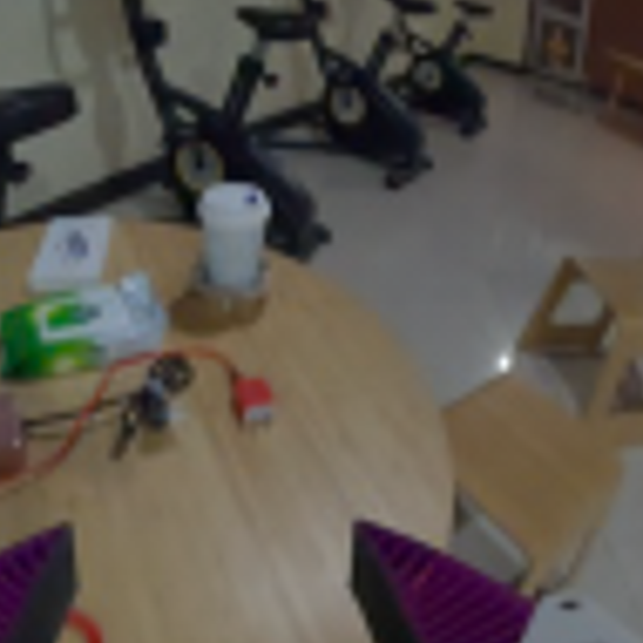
Identify the one closer to the camera: pixel (605, 368) or pixel (274, 544).
A) pixel (274, 544)
B) pixel (605, 368)
Answer: A
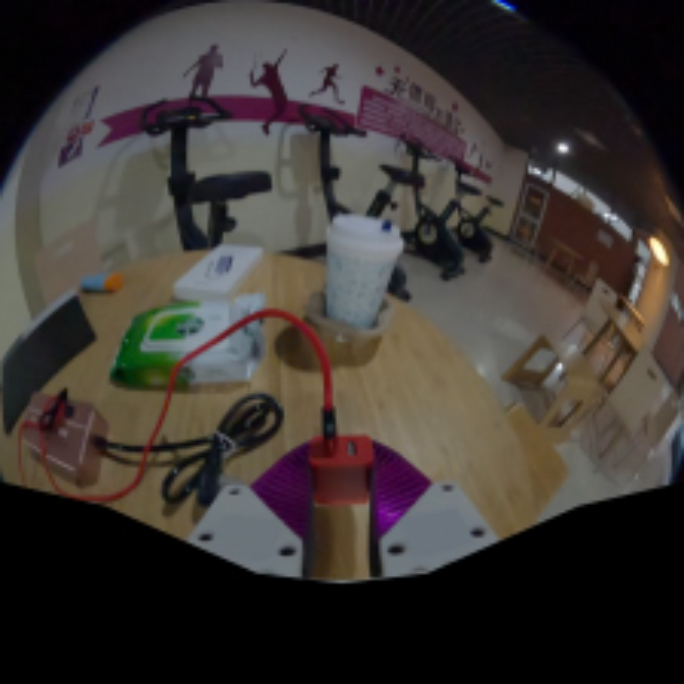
Identify the one closer to the camera: pixel (480, 230) or pixel (325, 526).
A) pixel (480, 230)
B) pixel (325, 526)
Answer: B
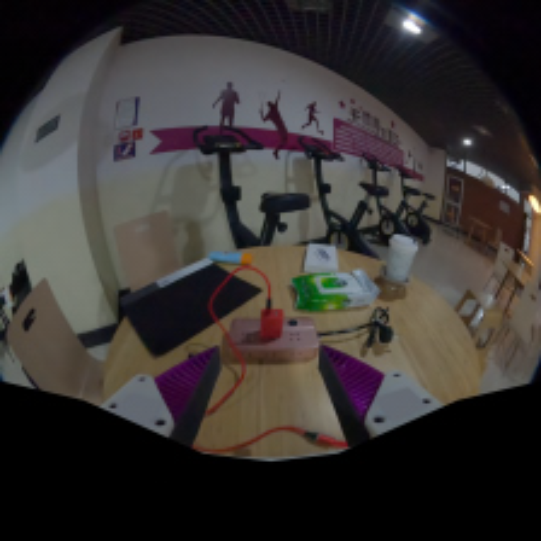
Identify the one closer to the camera: pixel (300, 373) or pixel (402, 194).
A) pixel (300, 373)
B) pixel (402, 194)
Answer: A
